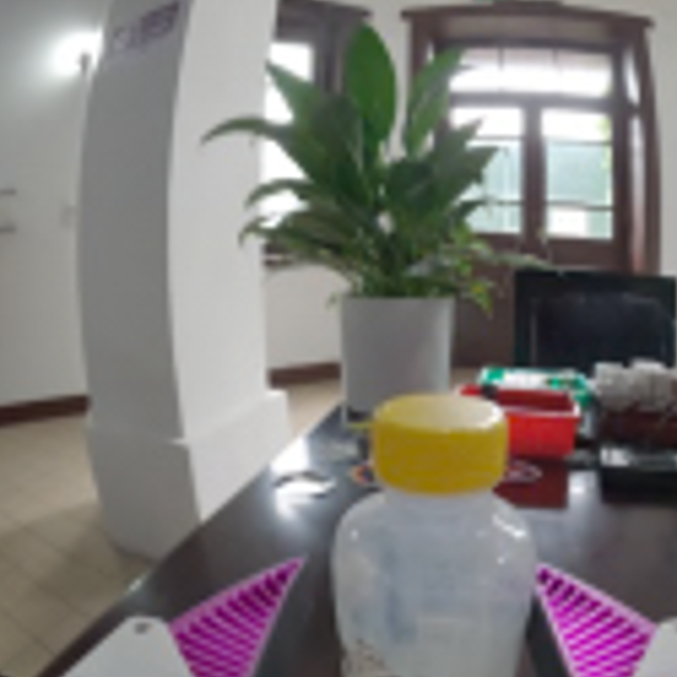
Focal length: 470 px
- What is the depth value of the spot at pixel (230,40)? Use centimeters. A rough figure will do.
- Around 120cm.
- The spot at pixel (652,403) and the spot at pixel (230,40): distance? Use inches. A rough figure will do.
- Around 56in.
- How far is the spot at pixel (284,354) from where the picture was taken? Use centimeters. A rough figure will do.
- Around 348cm.
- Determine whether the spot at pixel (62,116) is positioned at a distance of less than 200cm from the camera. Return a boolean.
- False
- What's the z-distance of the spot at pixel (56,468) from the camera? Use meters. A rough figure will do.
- Around 1.91m.
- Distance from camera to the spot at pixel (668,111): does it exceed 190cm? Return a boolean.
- True
